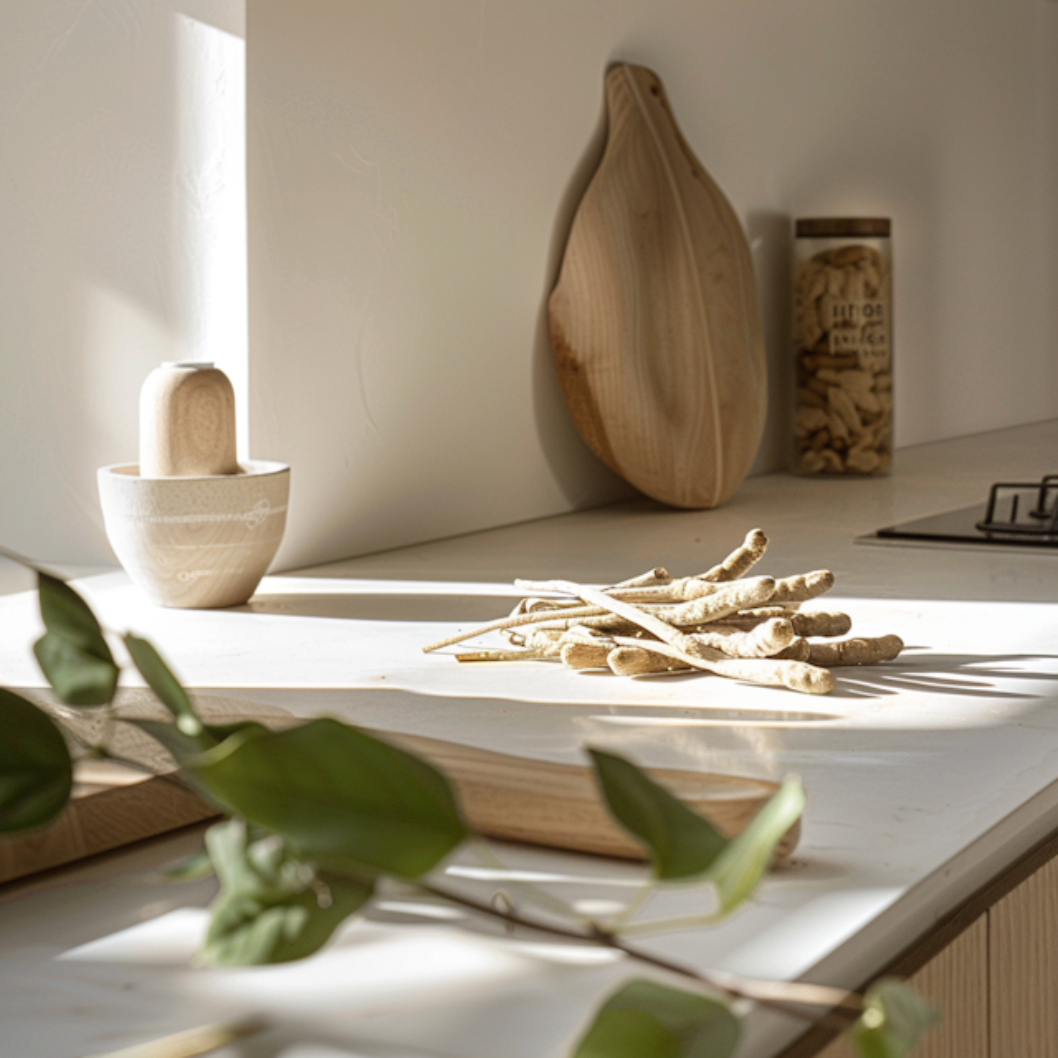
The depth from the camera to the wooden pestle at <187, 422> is 1.56m.
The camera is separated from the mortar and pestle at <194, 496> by 1.54m.
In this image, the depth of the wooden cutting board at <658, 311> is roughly 2.05m.
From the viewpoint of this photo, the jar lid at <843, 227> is 2.37m away.
